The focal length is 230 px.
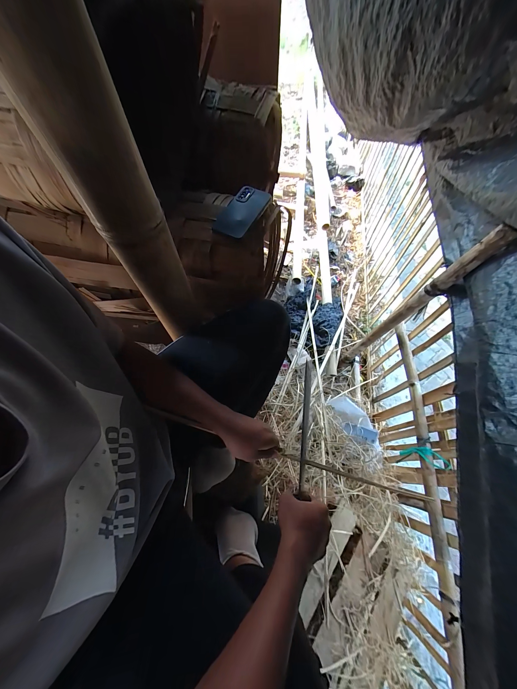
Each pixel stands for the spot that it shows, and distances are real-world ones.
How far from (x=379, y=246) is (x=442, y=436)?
59.09 inches

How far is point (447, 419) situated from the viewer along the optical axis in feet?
2.467

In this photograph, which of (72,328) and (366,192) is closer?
(72,328)

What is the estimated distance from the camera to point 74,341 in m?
0.282

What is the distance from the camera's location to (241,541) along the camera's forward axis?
53.1 cm

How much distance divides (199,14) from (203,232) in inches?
15.75

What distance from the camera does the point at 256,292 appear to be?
0.508 meters

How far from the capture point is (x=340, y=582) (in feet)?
2.169

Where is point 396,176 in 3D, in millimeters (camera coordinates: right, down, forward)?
(1017, -1238, 1663)

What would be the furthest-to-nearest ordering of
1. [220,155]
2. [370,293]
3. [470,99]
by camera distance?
[370,293] → [220,155] → [470,99]

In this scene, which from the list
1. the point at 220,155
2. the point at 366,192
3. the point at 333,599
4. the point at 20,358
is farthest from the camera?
the point at 366,192

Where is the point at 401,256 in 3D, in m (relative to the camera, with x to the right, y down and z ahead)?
(0.806, -0.493, 1.268)

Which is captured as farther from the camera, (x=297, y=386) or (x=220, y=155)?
(x=297, y=386)

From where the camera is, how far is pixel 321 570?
0.663 meters

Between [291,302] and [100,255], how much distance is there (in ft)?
3.792

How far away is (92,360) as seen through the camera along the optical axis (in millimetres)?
304

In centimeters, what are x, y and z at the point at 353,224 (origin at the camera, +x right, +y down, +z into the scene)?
(92.2, -116.6, 219.2)

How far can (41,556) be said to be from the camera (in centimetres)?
17.6

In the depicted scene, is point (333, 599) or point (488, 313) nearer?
point (488, 313)

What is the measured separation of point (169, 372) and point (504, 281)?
2.660 ft

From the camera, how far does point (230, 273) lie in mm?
507

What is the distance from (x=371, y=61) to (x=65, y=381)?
1236 mm

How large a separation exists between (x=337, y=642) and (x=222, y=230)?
3.561ft
